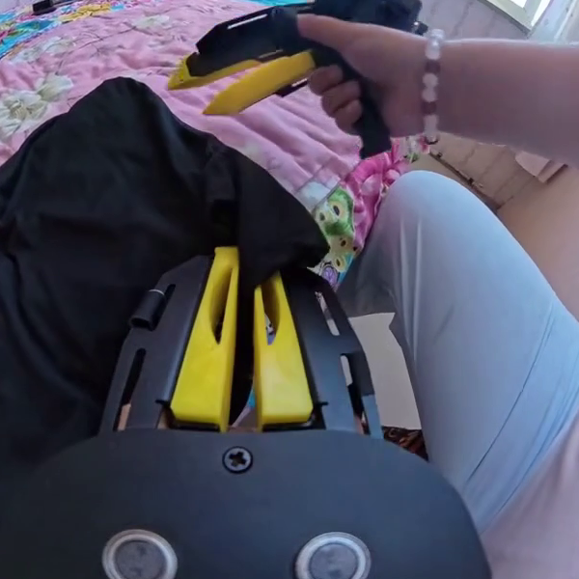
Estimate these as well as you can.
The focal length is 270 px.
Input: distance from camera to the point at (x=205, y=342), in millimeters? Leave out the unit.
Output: 78
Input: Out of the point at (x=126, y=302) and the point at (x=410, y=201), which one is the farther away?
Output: point at (x=410, y=201)
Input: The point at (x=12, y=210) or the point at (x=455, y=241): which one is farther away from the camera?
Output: point at (x=455, y=241)
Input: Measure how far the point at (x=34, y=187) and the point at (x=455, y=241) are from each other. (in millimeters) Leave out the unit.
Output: 434
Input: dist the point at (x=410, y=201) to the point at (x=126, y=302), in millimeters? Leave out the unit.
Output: 336
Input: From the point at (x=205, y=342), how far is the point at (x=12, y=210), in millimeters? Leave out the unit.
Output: 250
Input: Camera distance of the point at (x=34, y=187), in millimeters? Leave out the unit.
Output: 166
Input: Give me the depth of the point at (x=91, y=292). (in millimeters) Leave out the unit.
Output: 157
